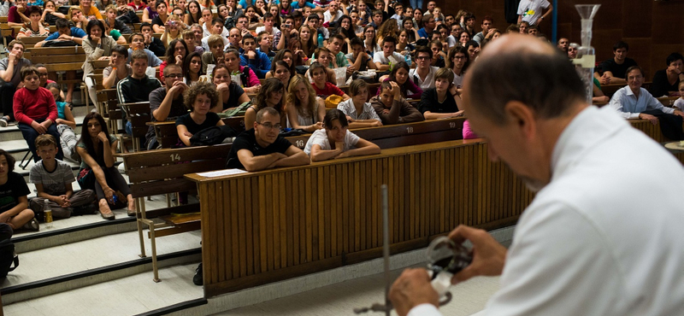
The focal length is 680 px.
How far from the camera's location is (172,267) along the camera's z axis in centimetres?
501

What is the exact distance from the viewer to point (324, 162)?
4789 mm

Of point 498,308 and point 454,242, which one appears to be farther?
point 454,242

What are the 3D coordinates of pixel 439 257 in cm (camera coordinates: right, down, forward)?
(18, 18, 123)

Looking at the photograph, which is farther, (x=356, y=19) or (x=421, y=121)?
(x=356, y=19)

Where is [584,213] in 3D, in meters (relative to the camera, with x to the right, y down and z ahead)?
(0.31, 0.07, 0.86)

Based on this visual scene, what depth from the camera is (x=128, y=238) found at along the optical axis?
213 inches

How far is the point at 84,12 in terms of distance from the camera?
35.9 ft

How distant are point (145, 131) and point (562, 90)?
598 cm

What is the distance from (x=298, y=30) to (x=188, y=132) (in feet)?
18.5

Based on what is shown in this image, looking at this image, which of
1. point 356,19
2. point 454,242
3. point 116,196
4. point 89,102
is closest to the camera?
point 454,242

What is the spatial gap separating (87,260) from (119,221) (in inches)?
25.2

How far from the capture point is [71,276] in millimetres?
4598

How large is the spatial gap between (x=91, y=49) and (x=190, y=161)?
4420mm

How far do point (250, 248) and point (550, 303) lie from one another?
12.3 ft

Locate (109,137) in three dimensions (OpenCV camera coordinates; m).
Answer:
(-2.12, -0.19, 6.22)

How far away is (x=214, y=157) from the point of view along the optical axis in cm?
507

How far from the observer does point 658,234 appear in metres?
0.89

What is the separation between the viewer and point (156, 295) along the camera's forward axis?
4.47 meters

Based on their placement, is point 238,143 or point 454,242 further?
point 238,143

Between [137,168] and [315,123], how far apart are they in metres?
1.90

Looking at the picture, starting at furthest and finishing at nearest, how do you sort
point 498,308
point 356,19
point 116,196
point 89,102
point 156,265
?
point 356,19
point 89,102
point 116,196
point 156,265
point 498,308

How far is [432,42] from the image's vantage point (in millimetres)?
9422
